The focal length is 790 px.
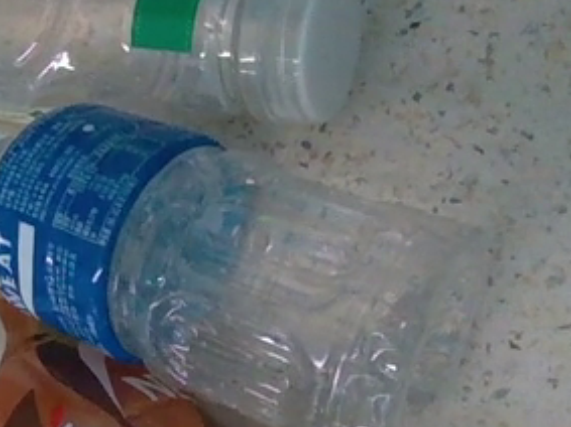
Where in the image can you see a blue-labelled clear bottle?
(196,262)

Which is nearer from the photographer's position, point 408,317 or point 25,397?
point 408,317

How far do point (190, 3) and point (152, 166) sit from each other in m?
0.04

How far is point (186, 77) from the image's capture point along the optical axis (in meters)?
0.21

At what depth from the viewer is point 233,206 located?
181mm

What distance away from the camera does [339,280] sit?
166 mm

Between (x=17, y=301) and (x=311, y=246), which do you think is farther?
(x=17, y=301)

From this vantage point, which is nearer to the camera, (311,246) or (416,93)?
(311,246)

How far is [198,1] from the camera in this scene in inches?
8.00

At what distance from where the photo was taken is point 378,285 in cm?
16.3

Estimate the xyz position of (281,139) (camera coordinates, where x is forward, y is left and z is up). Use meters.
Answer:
(0.242, 0.002, 0.021)

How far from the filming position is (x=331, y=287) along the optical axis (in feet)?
0.54

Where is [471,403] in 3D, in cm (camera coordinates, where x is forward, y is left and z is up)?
(21.0, -4.8, -5.0)

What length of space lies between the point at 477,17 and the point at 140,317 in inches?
4.76

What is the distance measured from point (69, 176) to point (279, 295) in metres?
0.06

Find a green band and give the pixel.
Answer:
(168,5)

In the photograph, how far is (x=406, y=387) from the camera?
6.27 inches

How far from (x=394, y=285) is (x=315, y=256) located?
1.7cm

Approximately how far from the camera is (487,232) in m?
0.22
